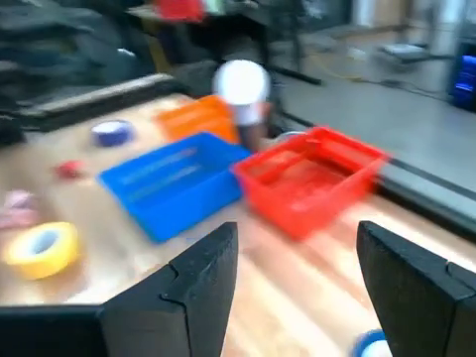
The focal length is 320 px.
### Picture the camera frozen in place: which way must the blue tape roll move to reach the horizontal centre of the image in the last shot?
right

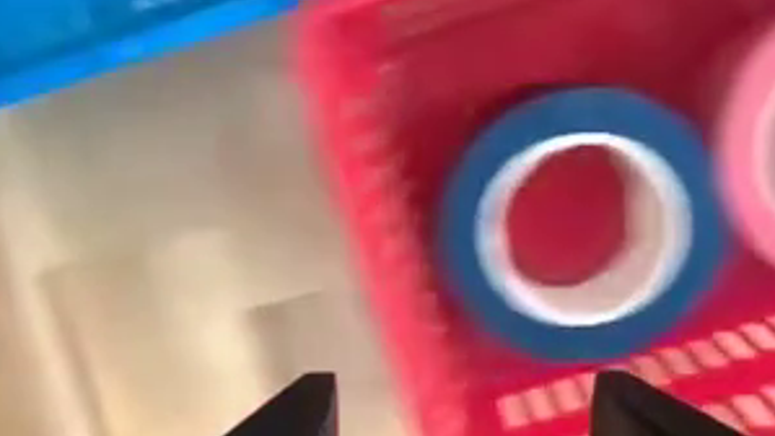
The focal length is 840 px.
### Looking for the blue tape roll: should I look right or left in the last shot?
right

